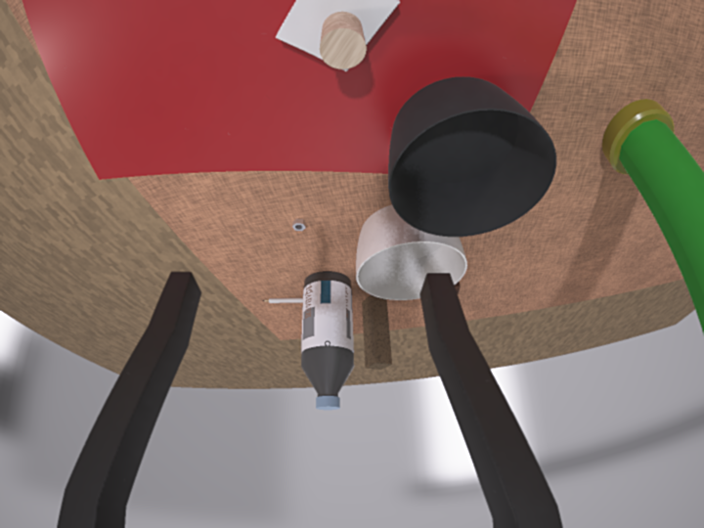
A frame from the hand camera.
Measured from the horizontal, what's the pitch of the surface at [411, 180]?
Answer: 79 degrees
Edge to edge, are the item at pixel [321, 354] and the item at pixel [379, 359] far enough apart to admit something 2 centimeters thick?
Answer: yep
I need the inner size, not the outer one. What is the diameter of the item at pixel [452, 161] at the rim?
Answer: 13 centimeters
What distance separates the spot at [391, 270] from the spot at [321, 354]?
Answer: 14 centimeters
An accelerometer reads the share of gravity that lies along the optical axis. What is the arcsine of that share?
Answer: 33 degrees
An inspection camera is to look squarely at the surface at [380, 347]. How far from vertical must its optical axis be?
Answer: 90 degrees
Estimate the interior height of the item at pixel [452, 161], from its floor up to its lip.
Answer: 6 centimeters
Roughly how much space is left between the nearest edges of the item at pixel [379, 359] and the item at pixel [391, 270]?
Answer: 9 centimeters
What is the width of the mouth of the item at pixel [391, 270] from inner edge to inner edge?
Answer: 12 centimeters
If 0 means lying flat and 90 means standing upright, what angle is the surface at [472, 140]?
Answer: 0 degrees
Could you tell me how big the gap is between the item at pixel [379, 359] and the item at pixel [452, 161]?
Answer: 23 centimeters
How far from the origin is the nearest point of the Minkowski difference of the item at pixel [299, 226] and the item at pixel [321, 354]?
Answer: 10 centimeters
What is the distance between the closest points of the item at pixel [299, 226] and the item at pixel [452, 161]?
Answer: 12 centimeters
